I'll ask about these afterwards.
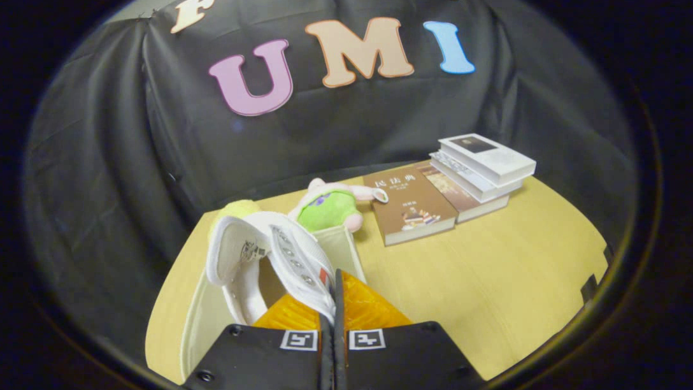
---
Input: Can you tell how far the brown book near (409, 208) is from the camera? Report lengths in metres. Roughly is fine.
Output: approx. 0.47 metres
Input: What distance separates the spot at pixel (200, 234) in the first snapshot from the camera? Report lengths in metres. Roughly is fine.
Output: approx. 0.57 metres
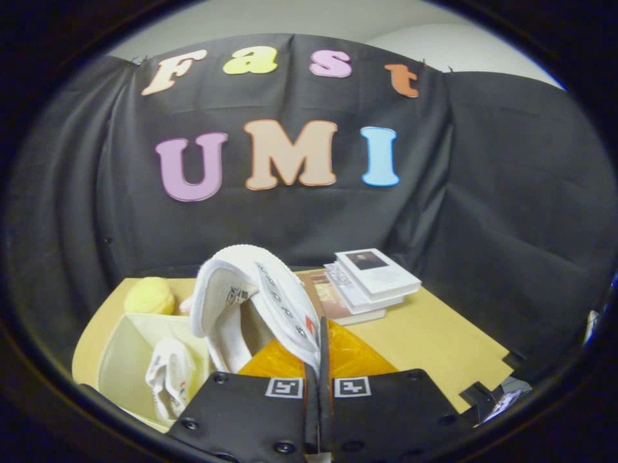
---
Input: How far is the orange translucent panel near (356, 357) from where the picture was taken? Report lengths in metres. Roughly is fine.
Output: approx. 0.09 metres
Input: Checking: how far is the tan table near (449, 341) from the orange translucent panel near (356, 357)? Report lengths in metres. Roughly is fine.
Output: approx. 0.52 metres
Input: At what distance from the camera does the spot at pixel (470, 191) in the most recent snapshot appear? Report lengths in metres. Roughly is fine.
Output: approx. 0.82 metres
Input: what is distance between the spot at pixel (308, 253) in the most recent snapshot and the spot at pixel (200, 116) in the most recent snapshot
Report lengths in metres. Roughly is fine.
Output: approx. 0.84 metres
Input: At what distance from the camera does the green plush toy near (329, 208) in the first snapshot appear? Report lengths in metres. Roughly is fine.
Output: approx. 0.41 metres
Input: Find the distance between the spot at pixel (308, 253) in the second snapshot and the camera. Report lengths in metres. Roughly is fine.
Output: approx. 0.96 metres
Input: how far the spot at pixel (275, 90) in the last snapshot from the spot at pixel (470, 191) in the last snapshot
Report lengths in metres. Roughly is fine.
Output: approx. 1.04 metres
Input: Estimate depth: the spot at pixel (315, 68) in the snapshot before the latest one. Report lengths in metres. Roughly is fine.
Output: approx. 0.60 metres
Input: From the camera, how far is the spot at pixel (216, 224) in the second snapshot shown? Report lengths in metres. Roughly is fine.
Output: approx. 0.82 metres
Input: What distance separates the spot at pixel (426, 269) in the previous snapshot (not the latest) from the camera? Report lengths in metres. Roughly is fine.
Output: approx. 0.35 metres
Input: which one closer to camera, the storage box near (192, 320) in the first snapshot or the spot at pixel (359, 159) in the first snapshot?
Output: the storage box near (192, 320) in the first snapshot
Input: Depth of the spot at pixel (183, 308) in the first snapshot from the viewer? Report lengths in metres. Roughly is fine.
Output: approx. 0.32 metres
